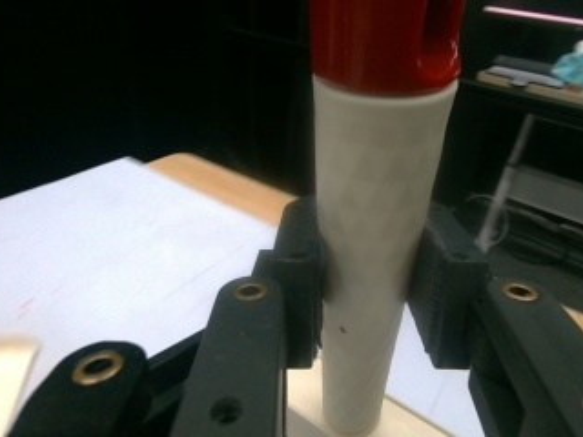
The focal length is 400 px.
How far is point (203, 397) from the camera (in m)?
0.049
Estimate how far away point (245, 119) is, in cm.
148.5
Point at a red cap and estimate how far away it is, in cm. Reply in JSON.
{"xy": [383, 42], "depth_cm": 5.5}
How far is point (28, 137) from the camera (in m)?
0.974
